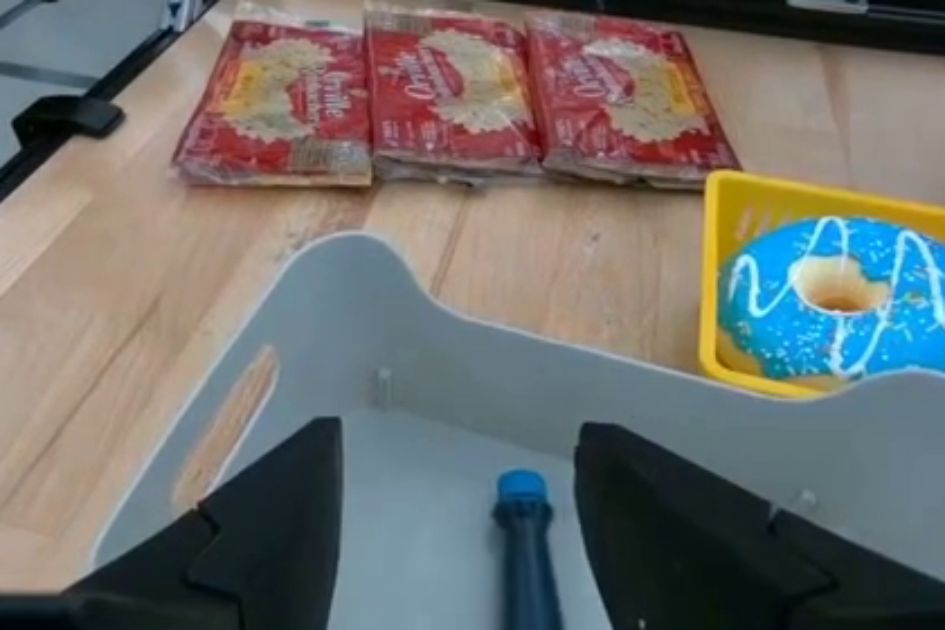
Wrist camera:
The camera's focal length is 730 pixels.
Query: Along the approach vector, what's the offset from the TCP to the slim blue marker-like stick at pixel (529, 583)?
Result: 8.2 cm.
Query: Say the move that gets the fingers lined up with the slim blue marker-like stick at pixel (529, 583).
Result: 3.3 cm right, 9.7 cm down.
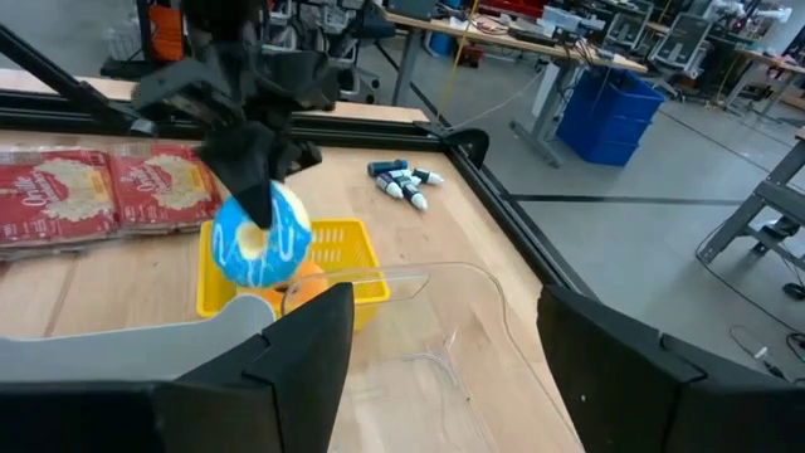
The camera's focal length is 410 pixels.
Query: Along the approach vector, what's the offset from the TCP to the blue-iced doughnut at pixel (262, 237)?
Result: 19.7 cm.
